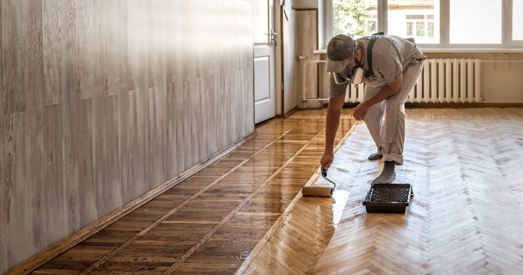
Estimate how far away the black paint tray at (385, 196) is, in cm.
338.1
